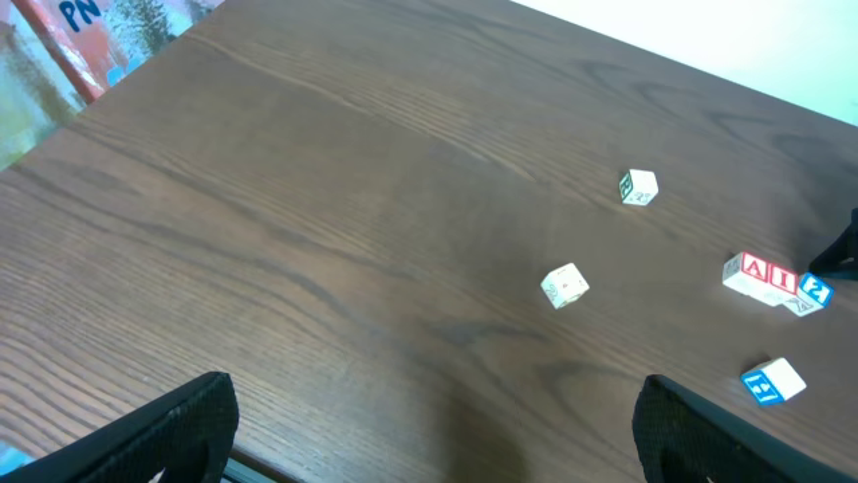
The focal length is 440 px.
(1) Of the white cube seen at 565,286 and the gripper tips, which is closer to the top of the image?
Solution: The white cube seen at 565,286 is closer to the top edge than the gripper tips.
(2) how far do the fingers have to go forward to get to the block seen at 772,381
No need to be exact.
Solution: Estimated 23 centimetres.
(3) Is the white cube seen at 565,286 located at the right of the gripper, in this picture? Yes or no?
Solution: yes
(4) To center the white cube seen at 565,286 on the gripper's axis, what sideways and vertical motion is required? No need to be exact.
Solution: It's 13 centimetres right and 15 centimetres down.
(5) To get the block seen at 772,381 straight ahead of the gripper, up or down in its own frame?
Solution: It's down in the gripper's frame.
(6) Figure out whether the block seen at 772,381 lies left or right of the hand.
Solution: Right, that's it.
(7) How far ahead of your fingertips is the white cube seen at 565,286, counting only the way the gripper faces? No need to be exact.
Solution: 29 centimetres along the approach axis.
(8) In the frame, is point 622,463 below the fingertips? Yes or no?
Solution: Yes.
